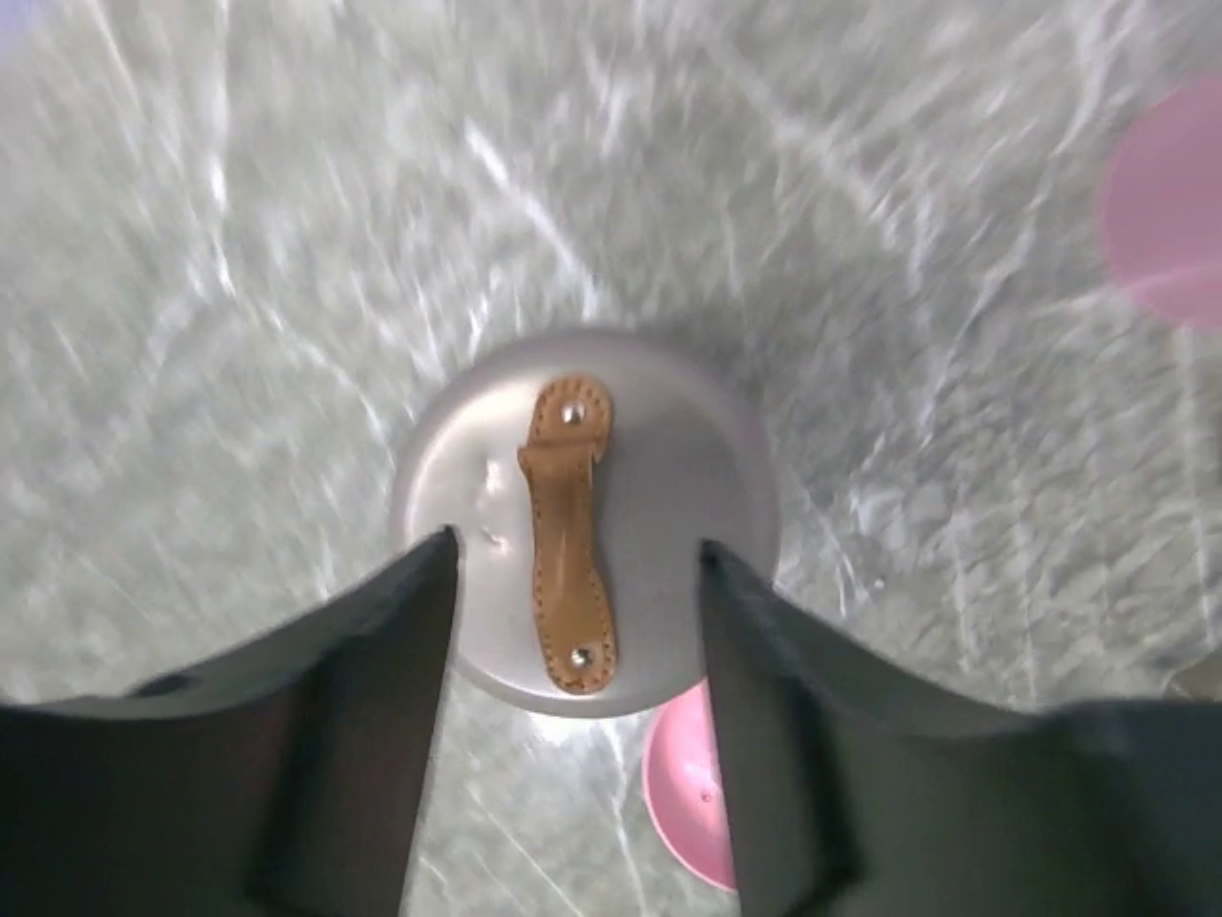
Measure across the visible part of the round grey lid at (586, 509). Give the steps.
Real size ≈ 10.3 cm
Opposite edges: (473, 678), (687, 360)
Size in pixels = √((687 - 473)² + (678 - 360)²) = 383 px
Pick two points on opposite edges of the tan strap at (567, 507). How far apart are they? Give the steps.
Real size ≈ 8.3 cm
Opposite edges: (565, 377), (570, 692)
Size in pixels = √((570 - 565)² + (692 - 377)²) = 315 px
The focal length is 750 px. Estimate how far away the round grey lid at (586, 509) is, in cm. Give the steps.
Distance = focal length · real size / size in pixels = 750 · 10.3 / 383 = 20.2 cm
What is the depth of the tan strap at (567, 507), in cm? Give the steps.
Distance = focal length · real size / size in pixels = 750 · 8.3 / 315 = 19.8 cm
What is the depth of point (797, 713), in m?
0.08
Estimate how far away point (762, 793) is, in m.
0.10
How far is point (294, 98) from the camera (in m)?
0.35
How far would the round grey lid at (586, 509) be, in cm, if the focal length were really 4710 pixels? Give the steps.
Distance = focal length · real size / size in pixels = 4710 · 10.3 / 383 = 126.7 cm
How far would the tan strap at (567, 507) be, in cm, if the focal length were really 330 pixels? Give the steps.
Distance = focal length · real size / size in pixels = 330 · 8.3 / 315 = 8.7 cm
